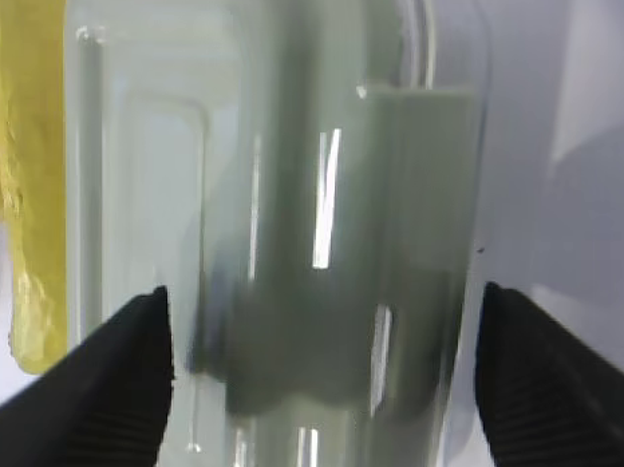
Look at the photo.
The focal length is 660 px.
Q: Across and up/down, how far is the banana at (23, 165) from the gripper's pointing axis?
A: 110 millimetres left, 21 millimetres down.
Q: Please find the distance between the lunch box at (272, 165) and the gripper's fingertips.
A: ~34 millimetres.
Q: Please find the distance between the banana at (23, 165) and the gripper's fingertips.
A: ~176 millimetres.
